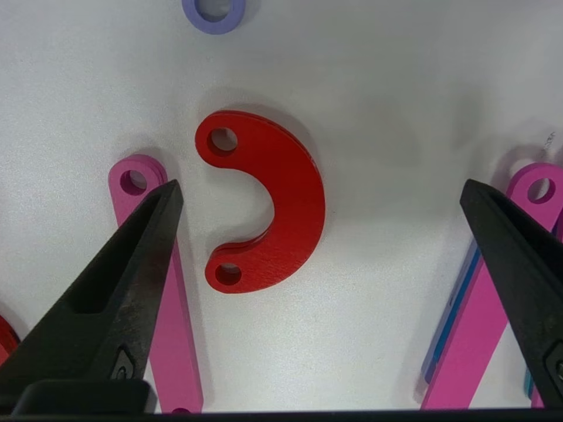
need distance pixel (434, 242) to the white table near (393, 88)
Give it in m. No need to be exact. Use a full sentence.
The real-world distance between pixel (434, 242) and the white table near (393, 88) is approximately 0.06 metres.
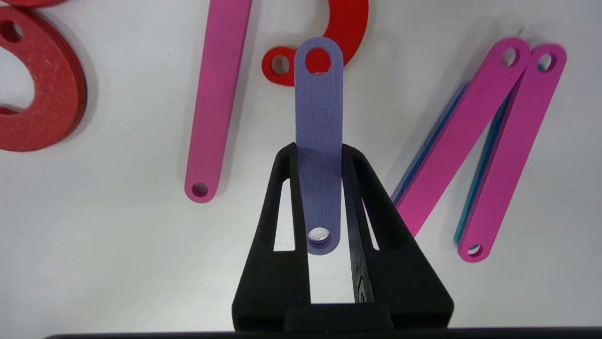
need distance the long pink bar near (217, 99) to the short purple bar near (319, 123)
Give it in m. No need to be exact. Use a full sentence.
The real-world distance between the long pink bar near (217, 99) and the short purple bar near (319, 123) is approximately 0.06 metres.
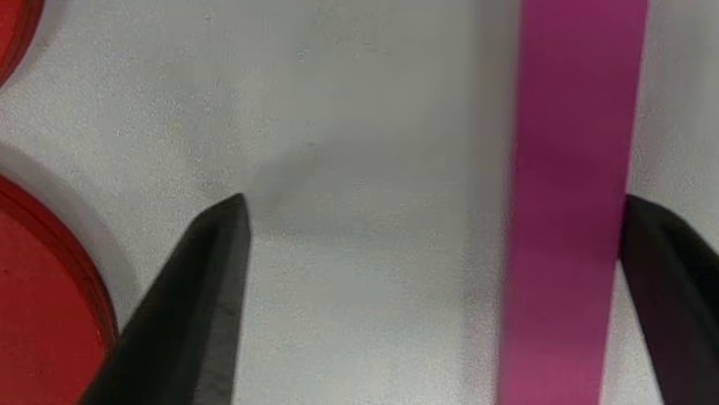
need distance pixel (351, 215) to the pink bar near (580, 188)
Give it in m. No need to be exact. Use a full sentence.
The real-world distance between pixel (351, 215) and the pink bar near (580, 188) is approximately 0.04 metres.
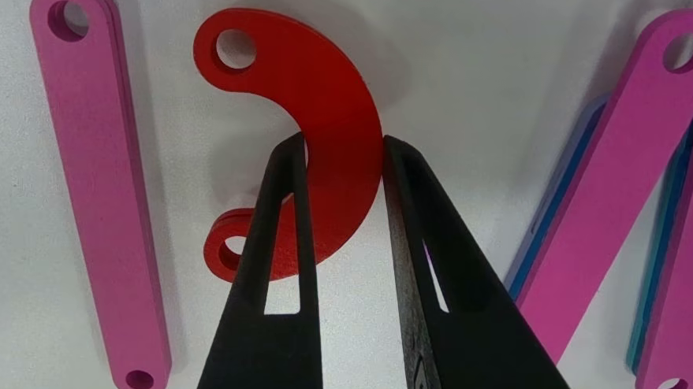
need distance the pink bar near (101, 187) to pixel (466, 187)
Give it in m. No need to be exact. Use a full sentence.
The real-world distance between the pink bar near (101, 187) and pixel (466, 187) is approximately 0.10 metres.
